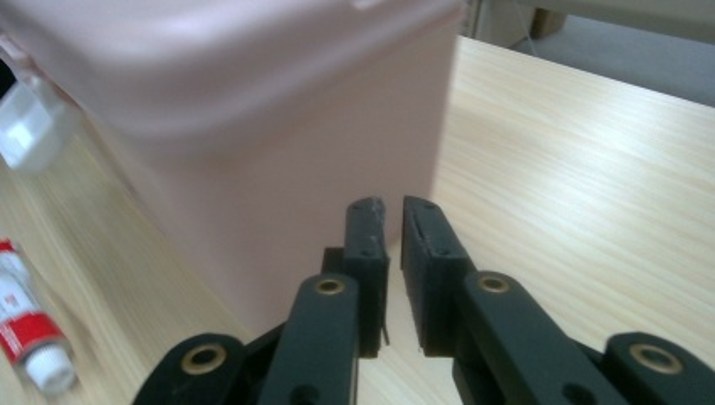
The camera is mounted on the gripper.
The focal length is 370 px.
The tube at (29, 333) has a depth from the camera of 177 millimeters.
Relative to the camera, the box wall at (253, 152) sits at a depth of 115 millimeters.
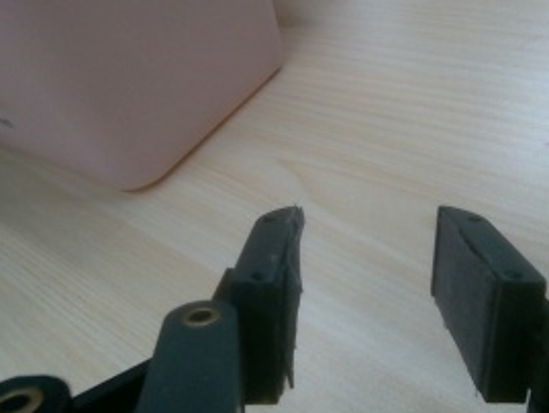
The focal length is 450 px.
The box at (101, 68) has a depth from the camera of 203 millimeters.
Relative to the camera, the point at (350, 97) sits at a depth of 262 millimeters.
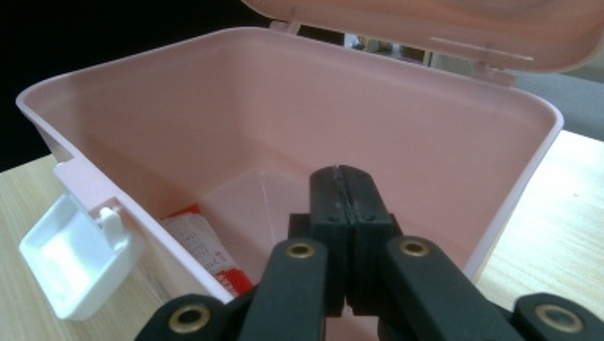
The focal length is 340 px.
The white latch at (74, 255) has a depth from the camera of 116 millimeters.
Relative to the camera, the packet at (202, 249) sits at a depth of 246 millimeters.
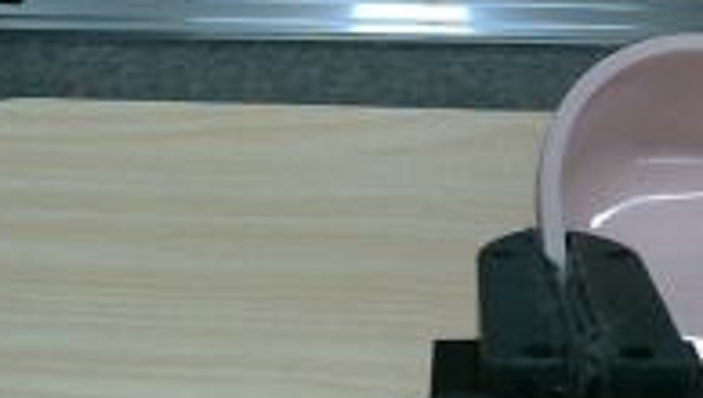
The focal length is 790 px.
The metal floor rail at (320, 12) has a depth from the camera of 1134 millimeters.
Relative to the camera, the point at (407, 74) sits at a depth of 1106 millimeters.
